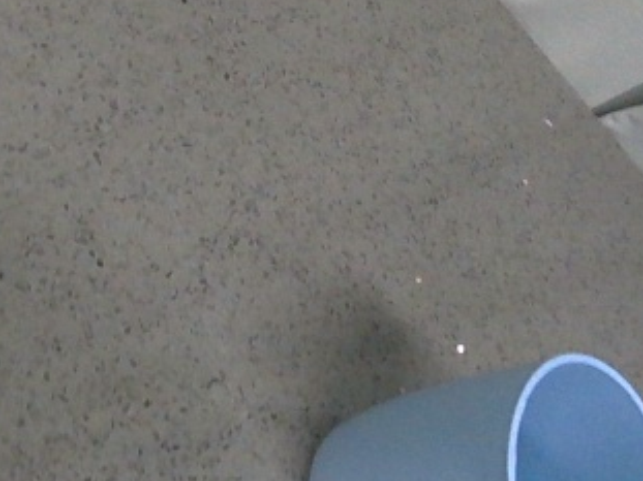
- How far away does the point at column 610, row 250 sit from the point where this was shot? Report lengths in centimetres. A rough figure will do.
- 49 cm.
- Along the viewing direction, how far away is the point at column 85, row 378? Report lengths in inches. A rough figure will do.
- 10 in.
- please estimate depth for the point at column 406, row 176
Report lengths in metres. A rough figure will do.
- 0.39 m.
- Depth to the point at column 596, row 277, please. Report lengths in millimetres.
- 469 mm.
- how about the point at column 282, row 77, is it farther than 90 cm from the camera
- No.
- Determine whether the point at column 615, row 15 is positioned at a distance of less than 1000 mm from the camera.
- Yes.
